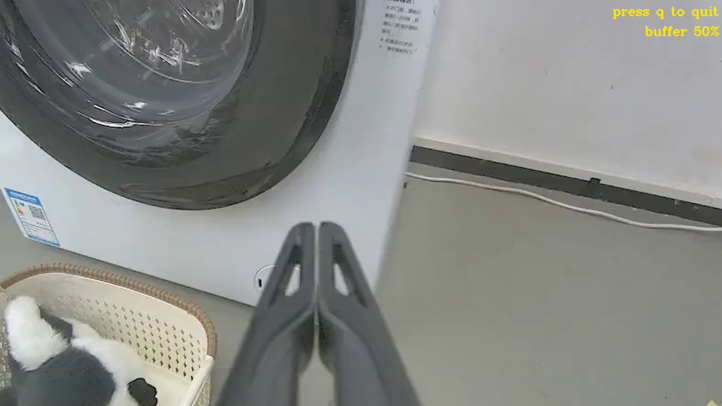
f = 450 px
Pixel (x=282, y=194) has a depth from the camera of fifty-two centimetres.
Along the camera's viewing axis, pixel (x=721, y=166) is ninety-six centimetres out.
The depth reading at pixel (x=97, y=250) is sixty-eight centimetres.
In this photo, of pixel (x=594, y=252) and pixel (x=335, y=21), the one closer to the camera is pixel (x=335, y=21).
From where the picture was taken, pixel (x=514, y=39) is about eighty-nine centimetres away.
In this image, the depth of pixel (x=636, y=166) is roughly ninety-nine centimetres.
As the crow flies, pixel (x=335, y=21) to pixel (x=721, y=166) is ninety-six centimetres.
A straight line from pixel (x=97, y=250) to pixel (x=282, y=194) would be thirty-eight centimetres long.
